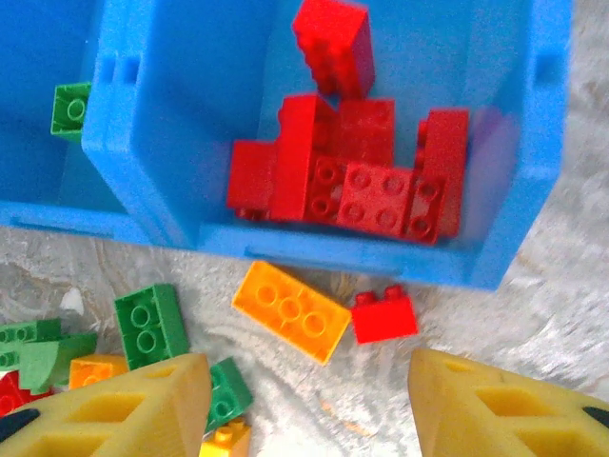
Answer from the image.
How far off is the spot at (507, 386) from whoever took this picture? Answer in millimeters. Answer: about 71 millimeters
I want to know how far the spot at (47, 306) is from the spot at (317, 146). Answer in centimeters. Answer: about 23.8 centimeters
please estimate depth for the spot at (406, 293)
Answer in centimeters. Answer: about 21.4 centimeters
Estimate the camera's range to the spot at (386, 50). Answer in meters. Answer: about 0.229 meters
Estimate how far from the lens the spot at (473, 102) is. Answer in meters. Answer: about 0.189 meters
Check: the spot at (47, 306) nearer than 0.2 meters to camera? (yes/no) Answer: no
